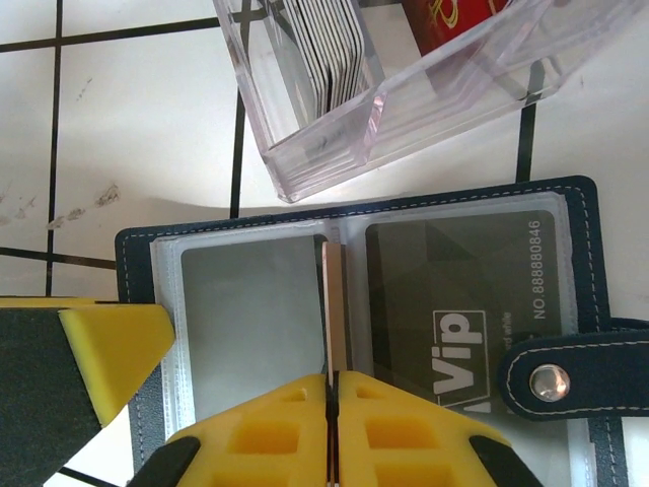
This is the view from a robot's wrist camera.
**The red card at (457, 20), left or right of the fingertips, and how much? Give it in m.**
Right by 0.030 metres

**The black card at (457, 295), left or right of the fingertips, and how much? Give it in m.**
Right by 0.038 metres

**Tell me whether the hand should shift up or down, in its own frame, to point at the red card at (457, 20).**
Up

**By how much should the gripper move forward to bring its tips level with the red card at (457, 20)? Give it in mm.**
41 millimetres

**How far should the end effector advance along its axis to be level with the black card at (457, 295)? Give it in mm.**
34 millimetres

